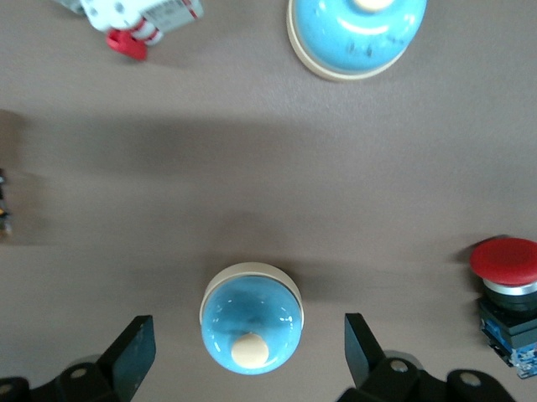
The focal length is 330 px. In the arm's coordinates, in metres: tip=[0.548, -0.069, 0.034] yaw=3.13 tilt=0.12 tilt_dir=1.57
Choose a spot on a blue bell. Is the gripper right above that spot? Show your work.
Blue bell: pixel (346, 39)
Going straight down, the gripper lands at: (249, 310)
Error right in the picture: about 0.045 m
Error up in the picture: about 0.132 m
Picture right, in the arm's axes = (cos(yaw), sin(yaw)) = (cos(3.13), sin(3.13)) = (-1.000, 0.012)
Picture up, in the arm's axes = (-sin(yaw), cos(yaw)) = (-0.012, -1.000)
Move = error right * picture right + error up * picture up = 0.045 * (-1.000, 0.012) + 0.132 * (-0.012, -1.000) = (-0.047, -0.131) m
Goal = tip + move = (0.548, -0.069) + (-0.047, -0.131) = (0.501, -0.200) m
Length of the move = sqrt((-0.047)^2 + (-0.131)^2) = 0.139 m
Lined up (within 0.02 m)? 0.139 >= 0.02, so no
